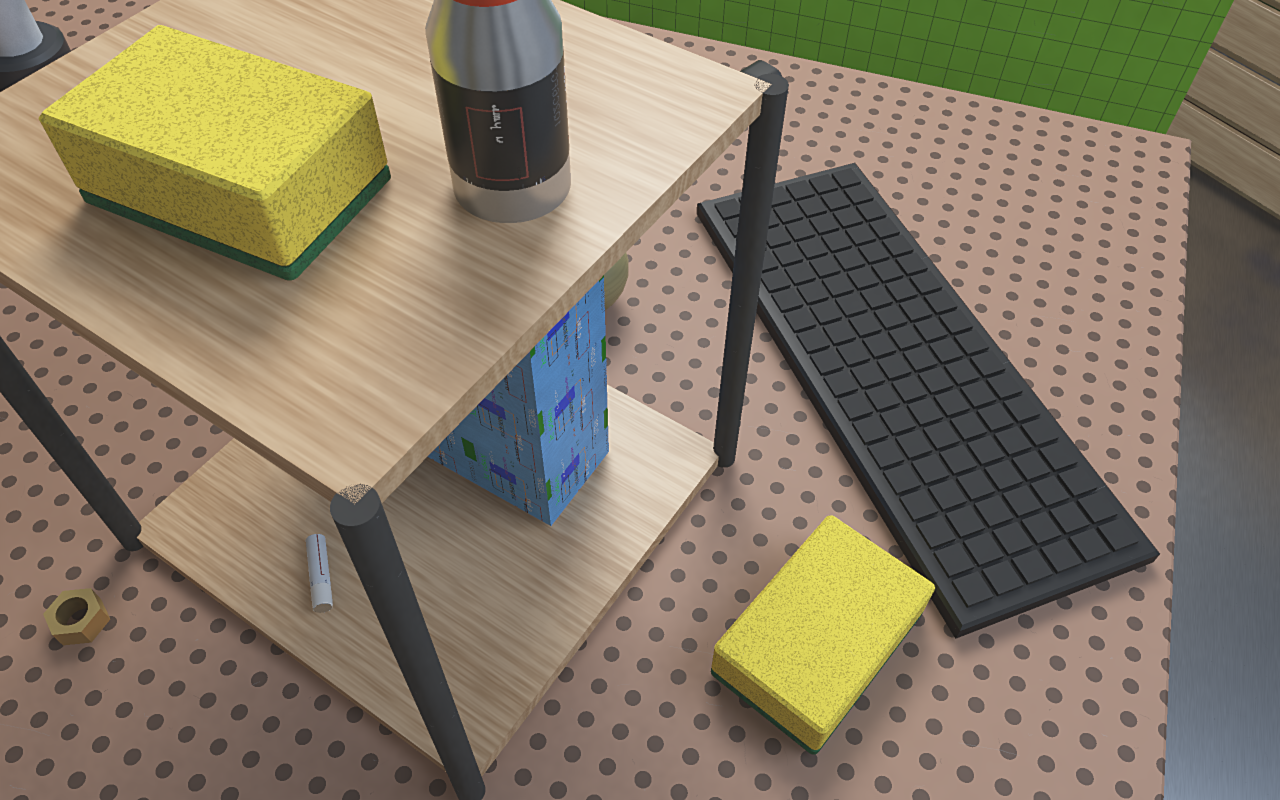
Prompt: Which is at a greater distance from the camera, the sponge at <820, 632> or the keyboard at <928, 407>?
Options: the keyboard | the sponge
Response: the keyboard

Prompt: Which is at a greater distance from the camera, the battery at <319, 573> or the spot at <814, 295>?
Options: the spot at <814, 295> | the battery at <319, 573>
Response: the spot at <814, 295>

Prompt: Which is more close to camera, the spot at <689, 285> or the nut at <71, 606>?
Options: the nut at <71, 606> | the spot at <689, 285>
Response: the nut at <71, 606>

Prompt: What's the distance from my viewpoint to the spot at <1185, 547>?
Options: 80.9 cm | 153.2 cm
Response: 153.2 cm

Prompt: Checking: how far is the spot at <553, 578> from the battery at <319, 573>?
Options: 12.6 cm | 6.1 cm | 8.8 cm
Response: 12.6 cm

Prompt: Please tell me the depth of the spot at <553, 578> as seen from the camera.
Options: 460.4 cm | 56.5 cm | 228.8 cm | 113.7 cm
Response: 56.5 cm

